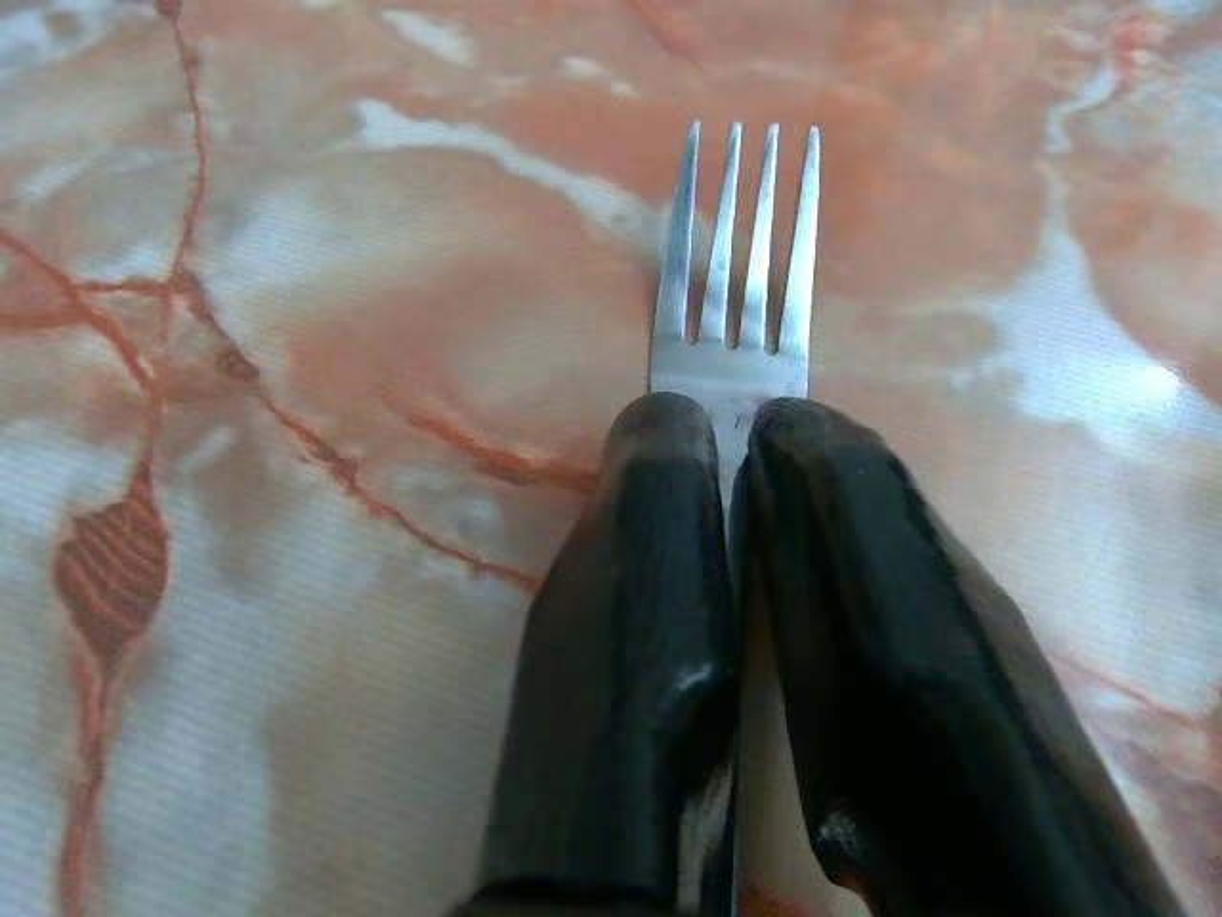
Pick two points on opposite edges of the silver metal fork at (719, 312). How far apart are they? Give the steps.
Real span ≈ 2.5 cm
Edge pixels: (656, 309), (811, 317)
Apparent span = √((811 - 656)² + (317 - 309)²) = 155 px
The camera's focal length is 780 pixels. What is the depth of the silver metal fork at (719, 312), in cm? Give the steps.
Distance from the camera = focal length · real span / apparent span = 780 · 2.5 / 155 = 12.6 cm
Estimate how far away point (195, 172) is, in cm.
13.6
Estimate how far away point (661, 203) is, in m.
0.135
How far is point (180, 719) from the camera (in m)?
0.091
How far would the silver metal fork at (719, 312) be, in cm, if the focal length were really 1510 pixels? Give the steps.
Distance from the camera = focal length · real span / apparent span = 1510 · 2.5 / 155 = 24.4 cm
